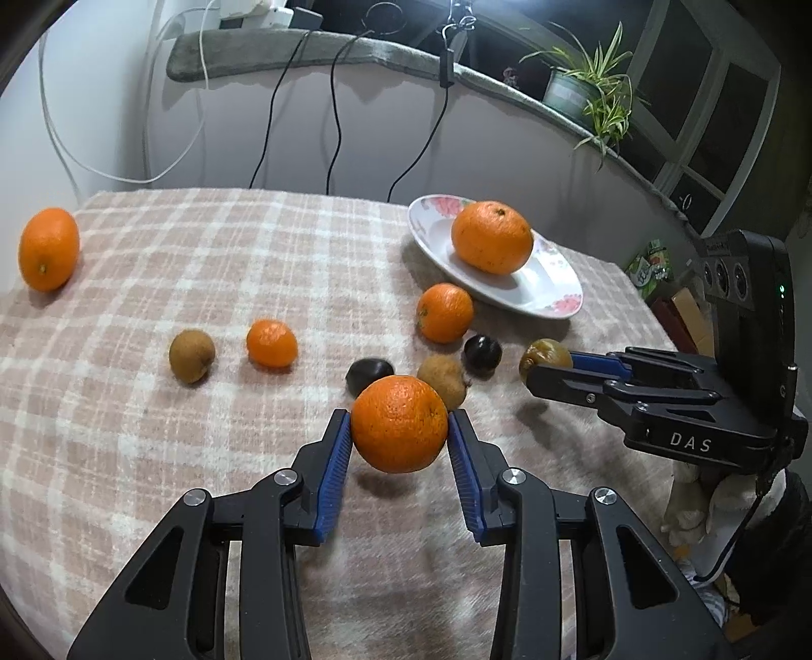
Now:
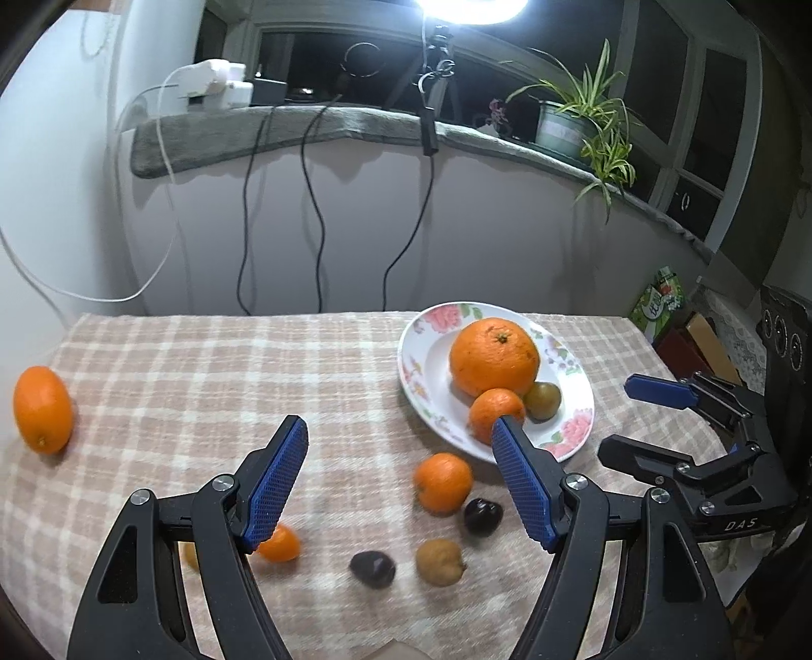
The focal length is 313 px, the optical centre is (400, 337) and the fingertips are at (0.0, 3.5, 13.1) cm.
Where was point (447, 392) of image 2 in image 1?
[448, 260]
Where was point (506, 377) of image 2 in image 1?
[503, 240]
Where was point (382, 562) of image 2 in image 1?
[382, 366]
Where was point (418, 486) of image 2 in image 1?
[421, 311]
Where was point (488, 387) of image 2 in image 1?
[487, 247]
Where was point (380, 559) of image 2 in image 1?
[379, 363]
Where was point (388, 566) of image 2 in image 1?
[387, 370]
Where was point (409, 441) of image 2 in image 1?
[411, 288]
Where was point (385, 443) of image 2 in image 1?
[389, 285]
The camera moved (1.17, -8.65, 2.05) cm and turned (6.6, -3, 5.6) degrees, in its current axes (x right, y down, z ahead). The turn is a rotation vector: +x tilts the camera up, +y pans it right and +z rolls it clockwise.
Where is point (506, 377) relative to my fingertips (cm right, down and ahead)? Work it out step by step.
Match in image 1: (503, 240)
Lens distortion: too large to triangulate
Depth by eye ≈ 21.2 cm
Right of the camera ≈ 7.6 cm
Down from the camera ≈ 2.8 cm
Offset = (right, down, depth) − fingertips = (7.6, 2.8, 21.2) − (0.0, 3.5, 13.1) = (7.6, -0.7, 8.1) cm
Between the fingers? no
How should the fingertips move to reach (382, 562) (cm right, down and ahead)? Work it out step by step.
Match in image 1: (382, 366)
Lens distortion: too large to triangulate
Depth by eye ≈ 13.3 cm
Right of the camera ≈ -0.9 cm
Down from the camera ≈ 11.8 cm
Offset = (right, down, depth) − fingertips = (-0.9, 11.8, 13.3) − (0.0, 3.5, 13.1) = (-0.9, 8.3, 0.2) cm
Between the fingers? no
